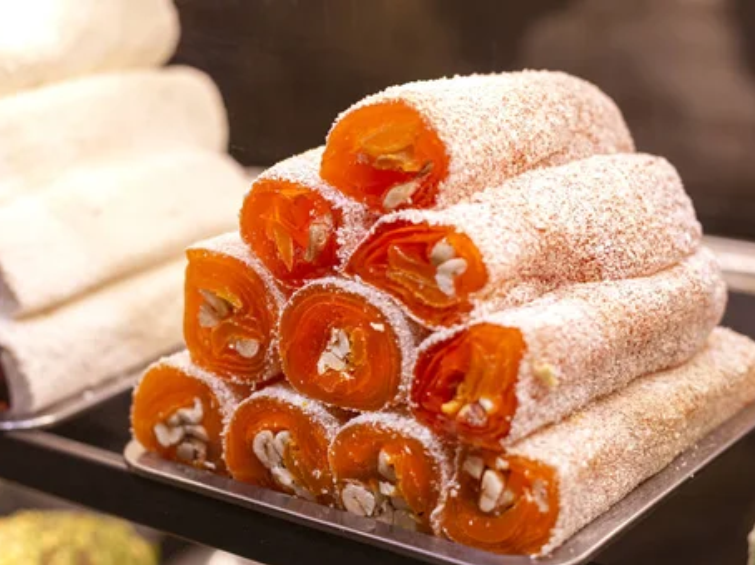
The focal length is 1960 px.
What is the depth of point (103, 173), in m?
0.823
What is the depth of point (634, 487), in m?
0.625
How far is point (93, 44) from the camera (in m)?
0.840
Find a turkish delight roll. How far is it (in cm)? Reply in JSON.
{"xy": [532, 236], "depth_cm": 60.2}
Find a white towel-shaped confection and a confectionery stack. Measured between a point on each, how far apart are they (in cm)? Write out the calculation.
White towel-shaped confection: pixel (54, 137), depth ~ 80.5 cm
Confectionery stack: pixel (458, 316), depth ~ 58.9 cm
Offset in the image plane ~ 16.8 cm
Depth offset = 80.5 - 58.9 = 21.6 cm
Straight-line distance = sqrt(offset in the image plane**2 + depth offset**2) = sqrt(16.8**2 + 21.6**2) = 27.4 cm
